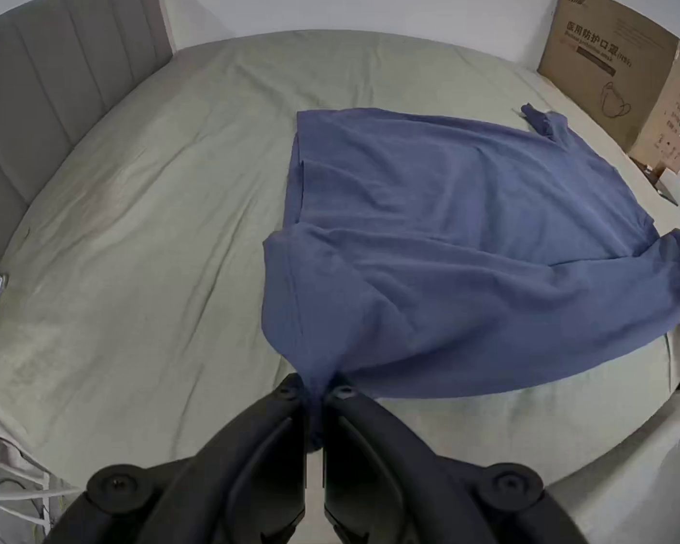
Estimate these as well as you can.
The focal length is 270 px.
depth from camera for the spot at column 108, row 414
[cm]
Answer:
13.8 cm
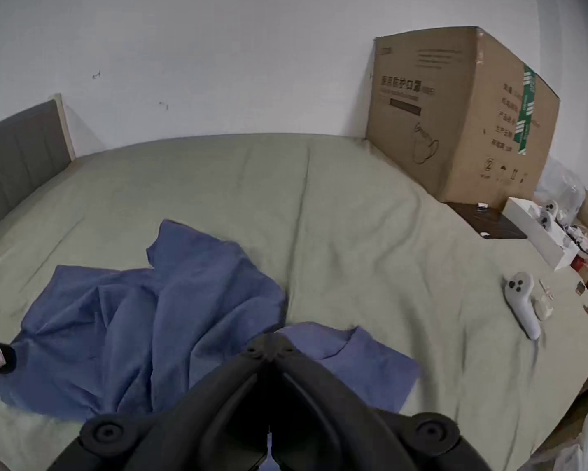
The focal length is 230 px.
depth from camera for the spot at column 393, row 356
[cm]
Answer:
21.3 cm
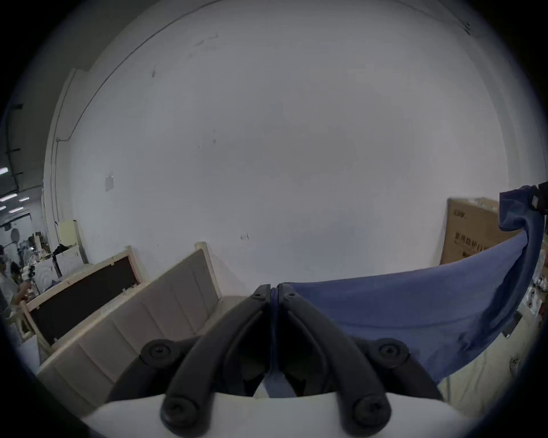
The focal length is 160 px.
depth from camera for the spot at column 179, row 159
[cm]
Answer:
81.2 cm
